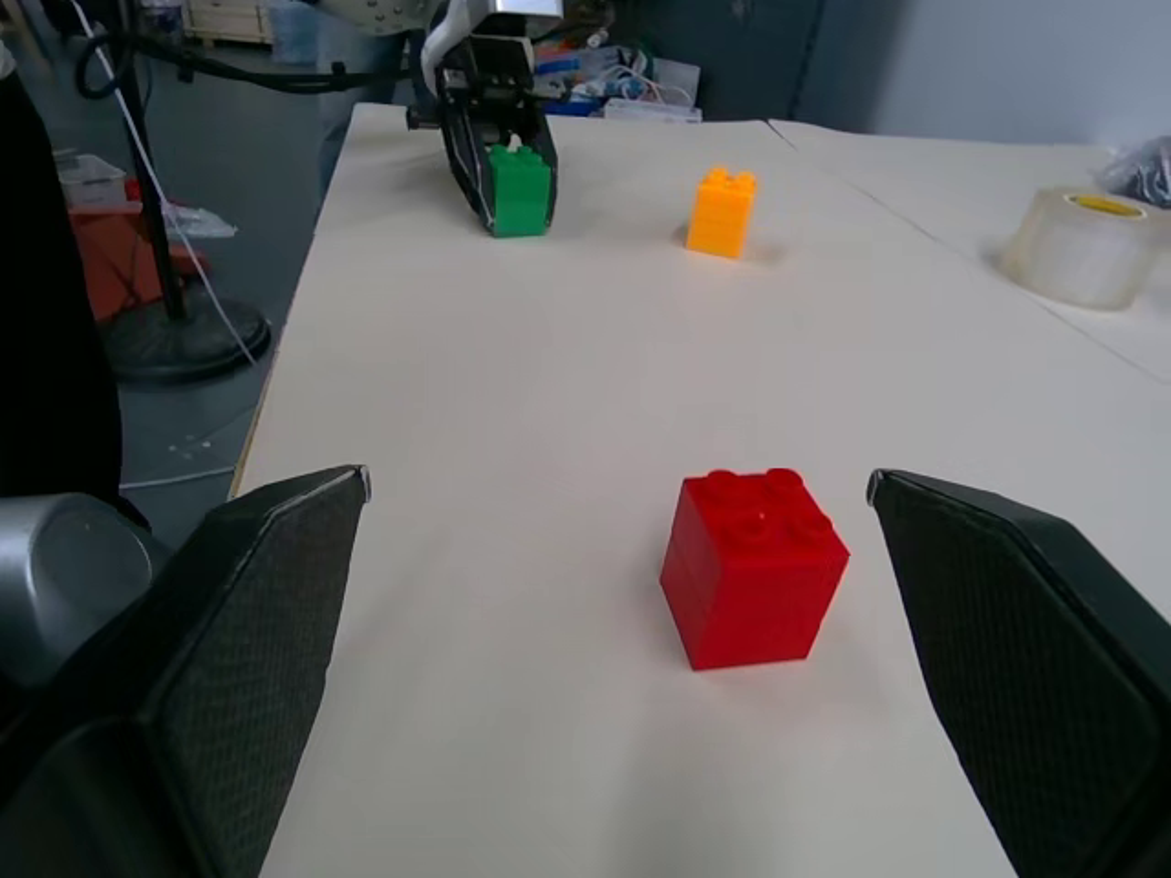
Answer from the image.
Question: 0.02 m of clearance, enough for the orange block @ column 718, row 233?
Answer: no

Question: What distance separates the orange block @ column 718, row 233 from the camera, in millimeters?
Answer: 404 mm

